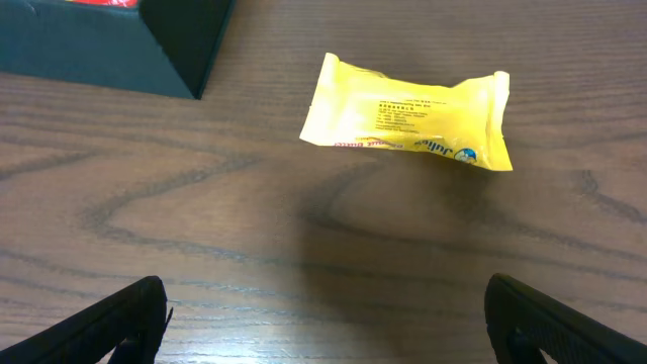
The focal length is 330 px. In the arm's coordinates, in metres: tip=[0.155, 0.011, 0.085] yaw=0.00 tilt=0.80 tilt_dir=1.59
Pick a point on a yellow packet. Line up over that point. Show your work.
Yellow packet: at (374, 111)
Where the gripper would land: (325, 303)
Offset right in the image ≈ 0.031 m
Offset up in the image ≈ 0.112 m
Image right, in the arm's axes = (cos(yaw), sin(yaw)) = (cos(0.00), sin(0.00)) = (1.000, 0.000)
Image up, in the arm's axes = (-sin(yaw), cos(yaw)) = (0.000, 1.000)
Move = offset right × image right + offset up × image up = 0.031 × (1.000, 0.000) + 0.112 × (0.000, 1.000) = (0.031, 0.112) m
New position = tip + move = (0.155, 0.011) + (0.031, 0.112) = (0.186, 0.123) m
Length of the move = √(0.031² + 0.112²) = 0.116 m
Lined up before moving (within 0.02 m)? 0.116 ≥ 0.02, so no
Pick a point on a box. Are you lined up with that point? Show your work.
Box: at (133, 44)
Where the gripper would land: (325, 303)
Offset right in the image ≈ -0.110 m
Offset up in the image ≈ 0.139 m
Image right, in the arm's axes = (cos(yaw), sin(yaw)) = (cos(0.00), sin(0.00)) = (1.000, 0.000)
Image up, in the arm's axes = (-sin(yaw), cos(yaw)) = (0.000, 1.000)
Move = offset right × image right + offset up × image up = -0.110 × (1.000, 0.000) + 0.139 × (0.000, 1.000) = (-0.110, 0.139) m
New position = tip + move = (0.155, 0.011) + (-0.110, 0.139) = (0.045, 0.150) m
Length of the move = √((-0.110)² + 0.139²) = 0.177 m
Lined up (within 0.02 m)? 0.177 ≥ 0.02, so no
